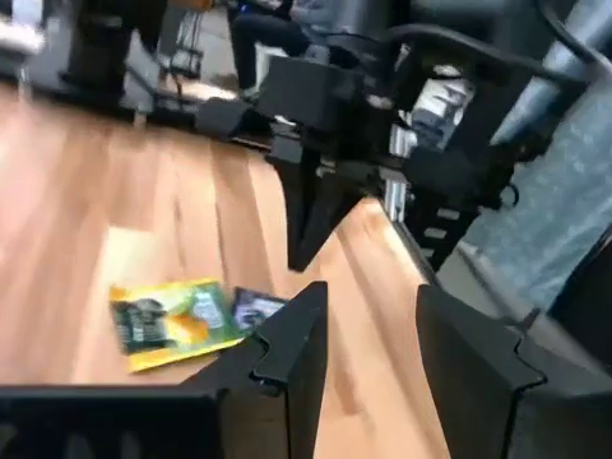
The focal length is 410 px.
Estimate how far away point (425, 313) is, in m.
0.095
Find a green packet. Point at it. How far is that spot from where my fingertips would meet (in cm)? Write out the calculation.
Where the fingertips would meet: pixel (381, 305), depth: about 11.0 cm
Green packet: pixel (175, 320), depth: about 27.9 cm
Ahead = object depth - fingertip depth = 27.9 - 11.0 = 16.9 cm
Right of the fingertips: about -12.4 cm
Down from the fingertips: about 4.0 cm
Total distance = sqrt(ahead^2 + right^2 + down^2) = sqrt(16.9^2 + (-12.4)^2 + 4.0^2) = 21.3 cm
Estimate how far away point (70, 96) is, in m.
0.432
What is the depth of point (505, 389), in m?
0.062
